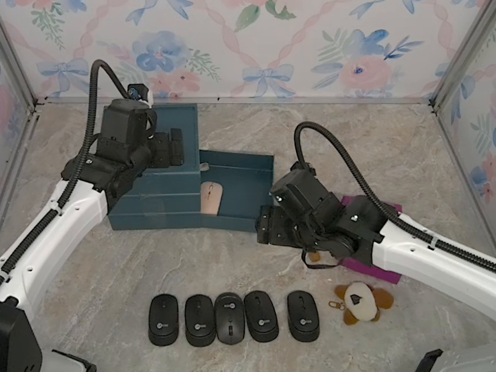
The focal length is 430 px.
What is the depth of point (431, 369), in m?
0.665
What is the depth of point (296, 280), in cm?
90.7
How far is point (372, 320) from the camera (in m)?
0.850
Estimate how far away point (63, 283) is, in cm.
90.3
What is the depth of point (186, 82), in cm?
123.2
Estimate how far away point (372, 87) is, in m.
1.250
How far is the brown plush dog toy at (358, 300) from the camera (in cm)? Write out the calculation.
Edge pixels: (343, 315), (373, 286)
Actual span ≈ 8.4 cm
Span in pixels = sqrt((373 - 343)^2 + (315 - 286)^2) = 42 px
Distance = focal length * actual span / span in pixels = 430 * 8.4 / 42 = 86.0 cm
